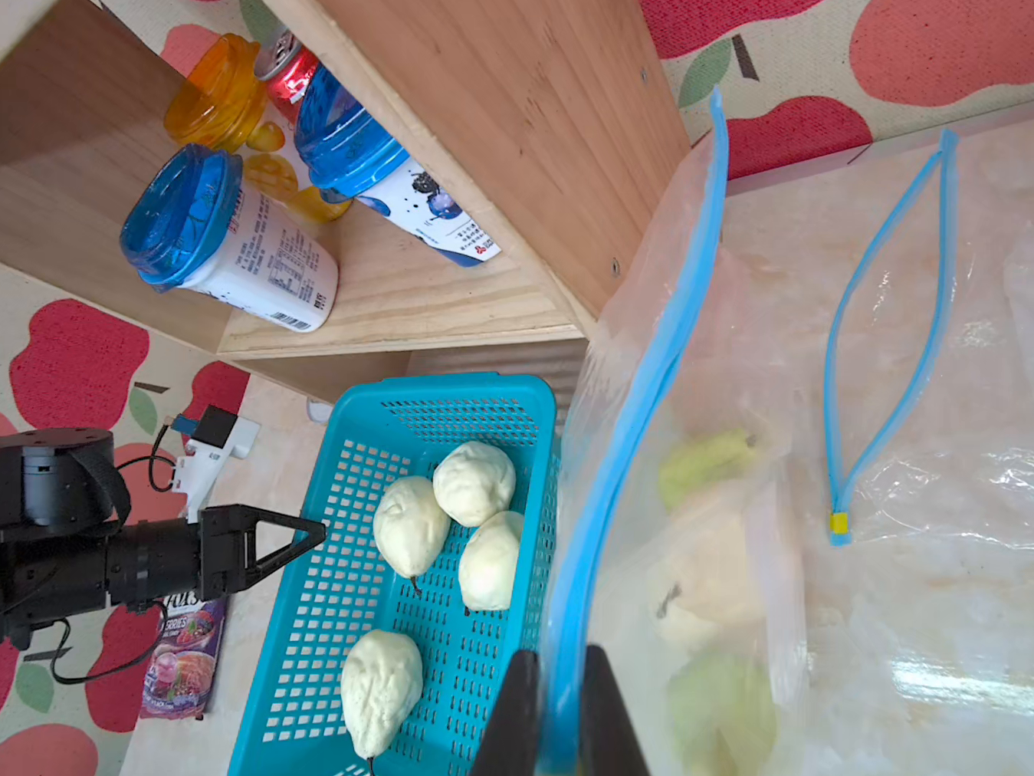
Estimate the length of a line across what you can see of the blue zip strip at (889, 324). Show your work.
Physical size ≈ 29.9 cm
Opposite edges: (830, 501), (953, 133)
Size in pixels = sqrt((953 - 830)^2 + (501 - 133)^2) = 388 px
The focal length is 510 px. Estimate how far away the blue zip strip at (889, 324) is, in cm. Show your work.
Depth = focal length * physical size / size in pixels = 510 * 29.9 / 388 = 39.3 cm
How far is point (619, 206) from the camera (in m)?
0.29
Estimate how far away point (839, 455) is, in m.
0.38
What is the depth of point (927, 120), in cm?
45.1
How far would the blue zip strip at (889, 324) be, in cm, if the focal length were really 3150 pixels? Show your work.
Depth = focal length * physical size / size in pixels = 3150 * 29.9 / 388 = 242.7 cm
